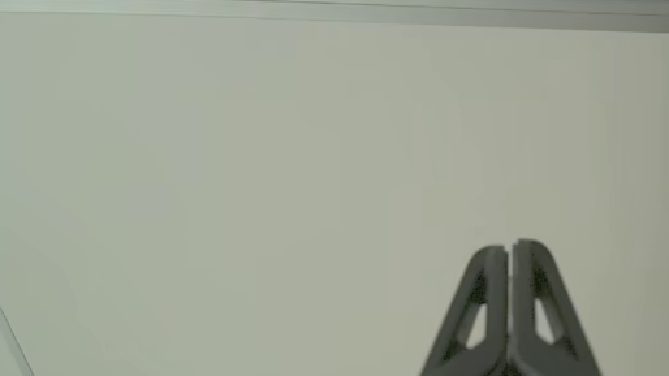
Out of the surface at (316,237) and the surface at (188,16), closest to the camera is the surface at (188,16).
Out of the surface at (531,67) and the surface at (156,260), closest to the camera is the surface at (531,67).
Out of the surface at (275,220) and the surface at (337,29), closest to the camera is the surface at (337,29).
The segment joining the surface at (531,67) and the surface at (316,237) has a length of 31.7 cm.
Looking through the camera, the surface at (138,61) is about 68.7 cm away.
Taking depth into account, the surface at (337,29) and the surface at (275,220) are 24.2 cm apart.
